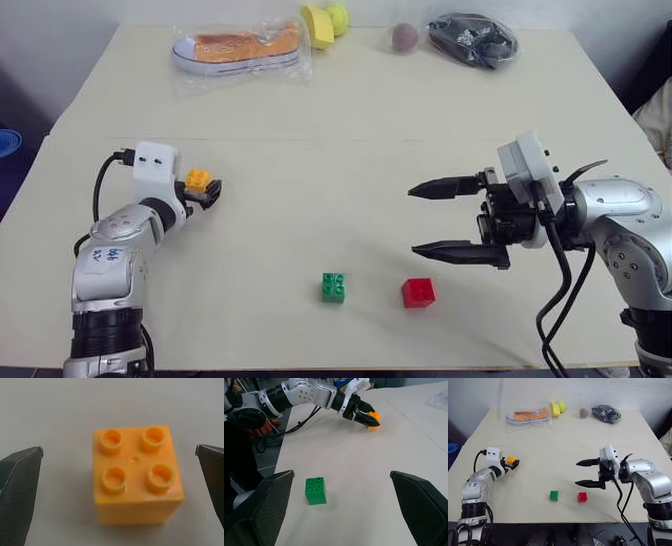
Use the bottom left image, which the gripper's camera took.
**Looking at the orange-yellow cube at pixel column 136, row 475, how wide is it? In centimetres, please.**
approx. 3.1 centimetres

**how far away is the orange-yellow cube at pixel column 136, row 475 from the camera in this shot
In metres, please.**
approx. 0.084 metres

